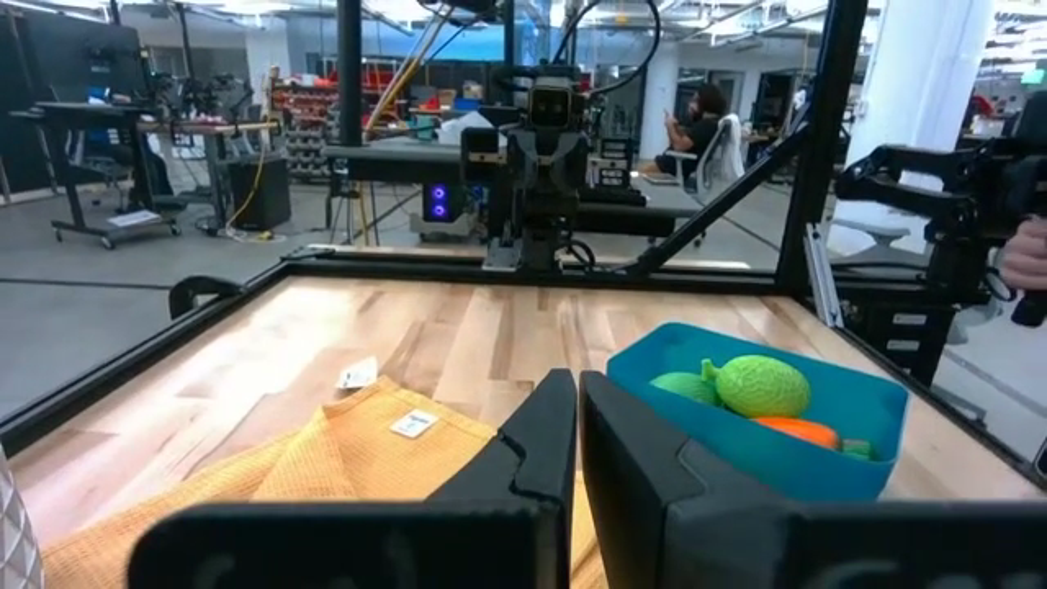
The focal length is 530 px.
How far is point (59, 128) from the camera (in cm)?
344.2
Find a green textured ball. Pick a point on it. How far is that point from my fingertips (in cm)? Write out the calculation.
Where the fingertips would meet: at (577, 392), depth ≈ 11.0 cm
Green textured ball: at (761, 386), depth ≈ 36.5 cm
Ahead = object depth - fingertip depth = 36.5 - 11.0 = 25.5 cm
Right of the fingertips ≈ 15.1 cm
Down from the fingertips ≈ 4.1 cm
Distance = √(ahead² + right² + down²) = √(25.5² + 15.1² + 4.1²) = 29.9 cm
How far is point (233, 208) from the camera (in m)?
3.940
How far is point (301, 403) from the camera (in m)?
0.454
